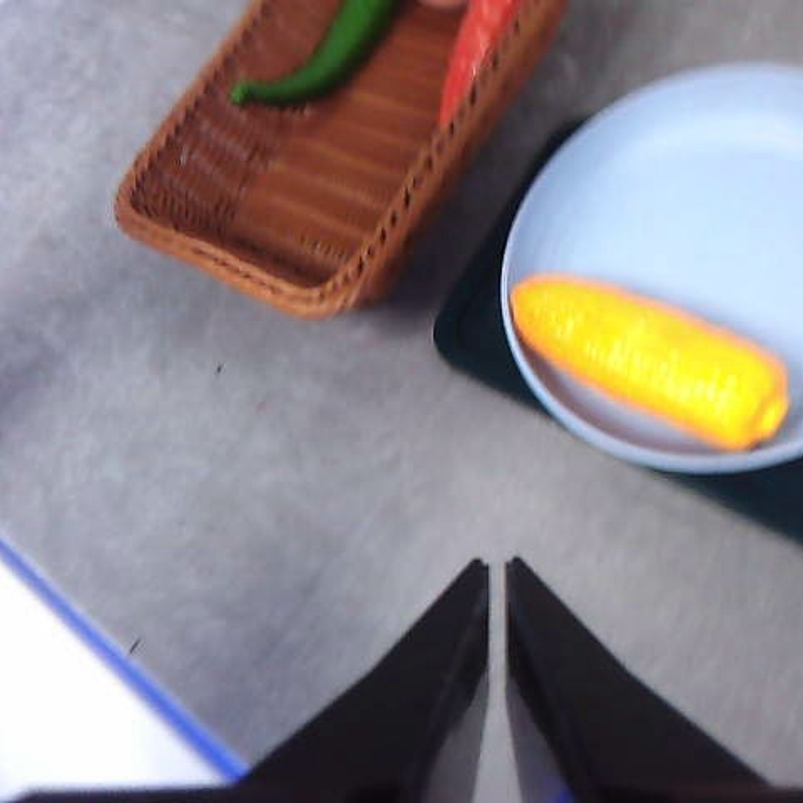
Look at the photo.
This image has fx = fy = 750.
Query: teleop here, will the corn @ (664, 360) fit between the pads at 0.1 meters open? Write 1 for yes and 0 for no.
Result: 1
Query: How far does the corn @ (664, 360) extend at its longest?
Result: approximately 0.137 meters
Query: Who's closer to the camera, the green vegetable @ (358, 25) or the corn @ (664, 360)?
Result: the corn
